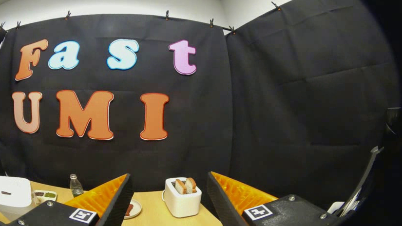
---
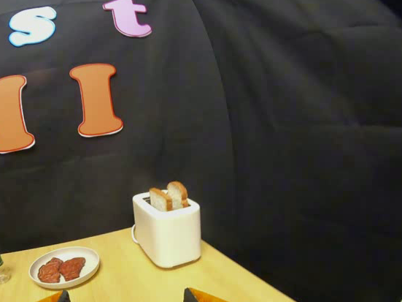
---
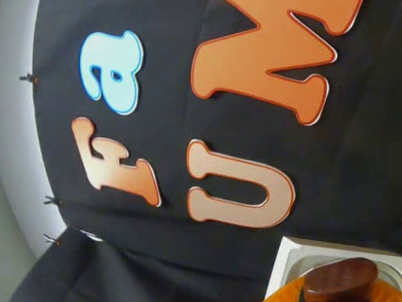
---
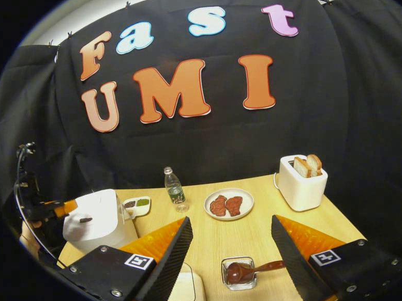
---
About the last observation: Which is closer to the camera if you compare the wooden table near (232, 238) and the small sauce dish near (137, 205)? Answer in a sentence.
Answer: When the wooden table near (232, 238) and the small sauce dish near (137, 205) are compared by distance to the camera, the closer is the wooden table.
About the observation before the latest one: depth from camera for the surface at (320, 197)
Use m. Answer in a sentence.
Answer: The surface at (320, 197) appears at a camera distance of 0.711 meters.
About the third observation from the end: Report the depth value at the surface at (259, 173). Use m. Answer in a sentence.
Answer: Relative to the camera, the surface at (259, 173) sits at a depth of 0.940 meters.
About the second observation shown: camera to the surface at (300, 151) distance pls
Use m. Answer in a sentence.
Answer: The surface at (300, 151) sits 0.798 meters from the camera.
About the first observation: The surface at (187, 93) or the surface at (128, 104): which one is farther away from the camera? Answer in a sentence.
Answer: From the camera's viewpoint, the farther of the surface at (187, 93) and the surface at (128, 104) is the surface at (187, 93).
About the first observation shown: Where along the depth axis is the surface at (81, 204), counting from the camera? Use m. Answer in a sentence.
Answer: The surface at (81, 204) lies at roughly 0.068 meters from the camera.
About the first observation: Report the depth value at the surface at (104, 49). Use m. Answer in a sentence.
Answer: The surface at (104, 49) is at a depth of 0.734 meters.
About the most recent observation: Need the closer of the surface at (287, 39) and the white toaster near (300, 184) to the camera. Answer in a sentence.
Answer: Weighing the surface at (287, 39) against the white toaster near (300, 184) for camera distance, the nearer is the white toaster near (300, 184).
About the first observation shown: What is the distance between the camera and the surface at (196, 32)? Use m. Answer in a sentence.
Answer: The z-distance from the camera to the surface at (196, 32) is 1.071 meters.
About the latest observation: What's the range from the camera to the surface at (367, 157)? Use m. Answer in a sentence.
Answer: The camera sees the surface at (367, 157) at a depth of 0.530 meters.
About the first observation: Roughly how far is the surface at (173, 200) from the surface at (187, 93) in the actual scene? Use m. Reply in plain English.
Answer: Straight-line distance, the surface at (173, 200) to the surface at (187, 93): 0.710 meters.
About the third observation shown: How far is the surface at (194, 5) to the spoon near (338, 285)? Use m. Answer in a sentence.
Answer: distance from the surface at (194, 5) to the spoon near (338, 285) is roughly 0.638 meters
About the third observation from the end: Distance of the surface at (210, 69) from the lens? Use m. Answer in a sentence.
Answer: The distance from the camera to the surface at (210, 69) comes out to 1.017 meters.
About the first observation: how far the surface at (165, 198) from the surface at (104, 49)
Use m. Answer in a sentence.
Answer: The 3D distance between the surface at (165, 198) and the surface at (104, 49) comes to 1.013 meters.
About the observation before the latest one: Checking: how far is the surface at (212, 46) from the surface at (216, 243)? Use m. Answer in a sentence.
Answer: In the real scene, the surface at (212, 46) and the surface at (216, 243) are separated by 0.669 meters, point to point.
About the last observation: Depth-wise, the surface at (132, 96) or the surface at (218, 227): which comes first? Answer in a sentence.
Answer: When the surface at (132, 96) and the surface at (218, 227) are compared by distance to the camera, the closer is the surface at (218, 227).
